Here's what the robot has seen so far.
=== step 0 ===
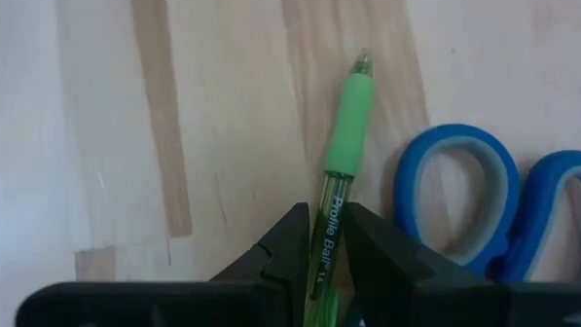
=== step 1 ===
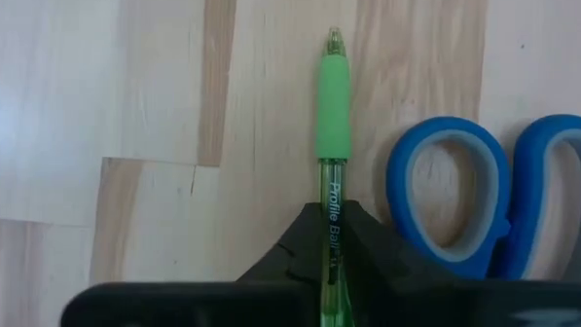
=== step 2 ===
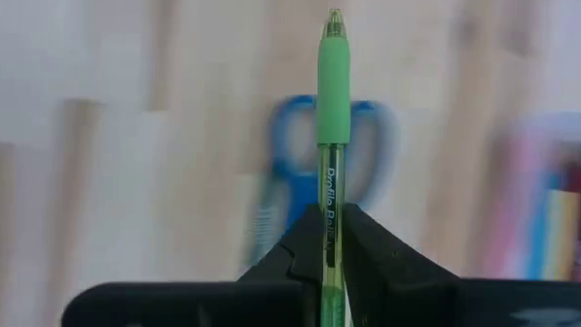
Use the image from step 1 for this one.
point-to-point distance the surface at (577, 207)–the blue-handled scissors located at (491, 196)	1.1 inches
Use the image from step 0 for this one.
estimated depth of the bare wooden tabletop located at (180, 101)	4.4 inches
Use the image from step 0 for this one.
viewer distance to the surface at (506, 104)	4.2 inches
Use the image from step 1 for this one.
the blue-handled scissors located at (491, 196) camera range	3.3 inches
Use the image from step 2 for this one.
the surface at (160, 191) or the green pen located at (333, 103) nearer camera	the green pen located at (333, 103)
